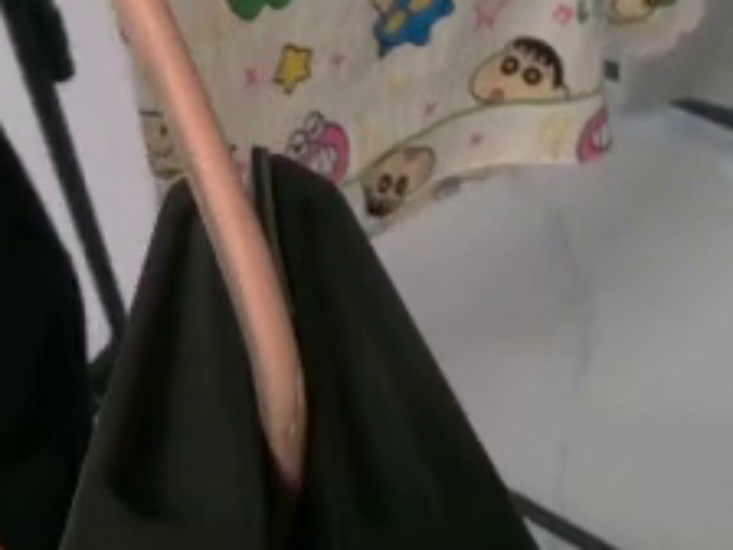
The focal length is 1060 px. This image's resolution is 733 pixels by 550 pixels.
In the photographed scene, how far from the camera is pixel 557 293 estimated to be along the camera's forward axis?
1281 mm

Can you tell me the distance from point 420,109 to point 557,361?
0.714 meters

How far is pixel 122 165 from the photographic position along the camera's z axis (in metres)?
1.397

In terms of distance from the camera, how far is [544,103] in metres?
0.590

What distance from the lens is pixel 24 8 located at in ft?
2.571

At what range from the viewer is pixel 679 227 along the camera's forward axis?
1.331 m

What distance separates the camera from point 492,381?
1.217m

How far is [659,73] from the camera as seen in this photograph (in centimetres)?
138.9

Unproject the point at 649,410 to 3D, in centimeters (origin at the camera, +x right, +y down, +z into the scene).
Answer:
(28.6, 14.2, 120.1)

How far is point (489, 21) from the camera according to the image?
0.545 meters

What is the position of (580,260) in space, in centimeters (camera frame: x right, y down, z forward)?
(23.8, -1.8, 130.8)

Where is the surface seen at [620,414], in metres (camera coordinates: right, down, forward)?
(0.256, 0.145, 1.197)

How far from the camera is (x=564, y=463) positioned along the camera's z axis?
1165 millimetres
